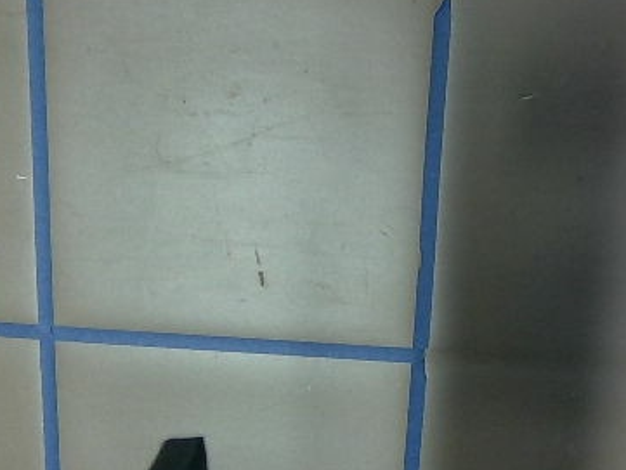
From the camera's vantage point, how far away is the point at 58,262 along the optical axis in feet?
1.714

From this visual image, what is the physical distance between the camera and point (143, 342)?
528 mm

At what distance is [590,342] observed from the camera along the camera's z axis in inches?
19.19

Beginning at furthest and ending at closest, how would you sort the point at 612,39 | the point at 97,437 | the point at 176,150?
the point at 97,437 > the point at 176,150 > the point at 612,39

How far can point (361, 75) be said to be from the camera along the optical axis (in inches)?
18.41

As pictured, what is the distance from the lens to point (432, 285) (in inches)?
19.39

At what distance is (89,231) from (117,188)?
34mm

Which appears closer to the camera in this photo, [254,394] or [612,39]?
[612,39]

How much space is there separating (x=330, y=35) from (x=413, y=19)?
0.162 feet

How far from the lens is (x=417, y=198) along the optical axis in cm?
48.1

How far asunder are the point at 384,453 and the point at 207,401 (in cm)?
11.9

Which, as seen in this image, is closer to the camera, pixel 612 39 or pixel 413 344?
pixel 612 39

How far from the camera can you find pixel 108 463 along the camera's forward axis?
553 mm

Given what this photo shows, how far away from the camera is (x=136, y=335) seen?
527 mm

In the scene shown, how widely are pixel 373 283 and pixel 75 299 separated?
191 mm

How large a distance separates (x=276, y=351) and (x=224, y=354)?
3.4 centimetres

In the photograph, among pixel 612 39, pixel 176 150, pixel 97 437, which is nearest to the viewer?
pixel 612 39

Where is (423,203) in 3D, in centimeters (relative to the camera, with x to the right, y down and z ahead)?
(6.7, -1.9, 48.1)

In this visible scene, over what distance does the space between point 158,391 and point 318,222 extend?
0.155m

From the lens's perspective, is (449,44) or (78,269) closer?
(449,44)

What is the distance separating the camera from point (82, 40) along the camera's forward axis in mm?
486

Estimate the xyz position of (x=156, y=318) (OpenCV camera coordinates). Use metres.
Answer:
(-0.099, 0.053, 0.523)

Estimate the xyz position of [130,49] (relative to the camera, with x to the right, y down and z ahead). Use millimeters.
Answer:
(-108, -111, 483)
